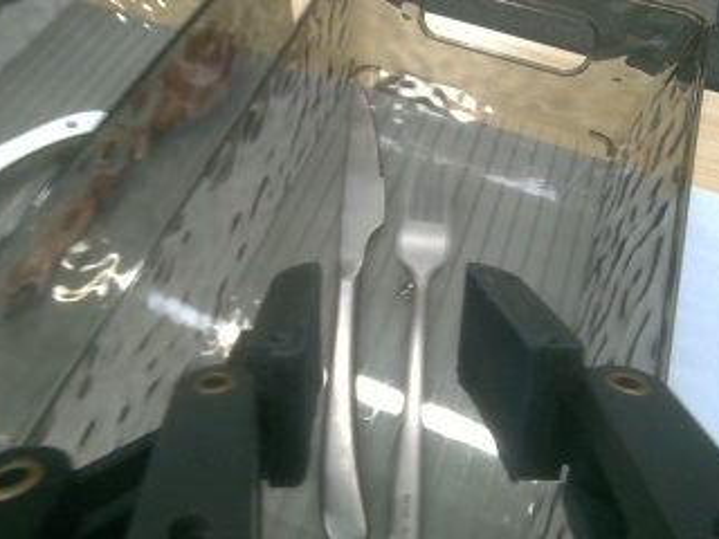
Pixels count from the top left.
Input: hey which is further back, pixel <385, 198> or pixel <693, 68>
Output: pixel <385, 198>
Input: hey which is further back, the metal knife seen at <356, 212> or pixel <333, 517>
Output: metal knife seen at <356, 212>
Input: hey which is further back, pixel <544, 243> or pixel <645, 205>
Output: pixel <544, 243>
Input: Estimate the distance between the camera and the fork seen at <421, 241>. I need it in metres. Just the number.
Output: 0.236
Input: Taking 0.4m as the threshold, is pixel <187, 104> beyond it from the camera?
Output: nope
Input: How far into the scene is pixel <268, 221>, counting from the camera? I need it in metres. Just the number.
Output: 0.234
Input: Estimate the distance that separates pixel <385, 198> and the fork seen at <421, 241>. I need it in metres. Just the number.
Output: 0.029
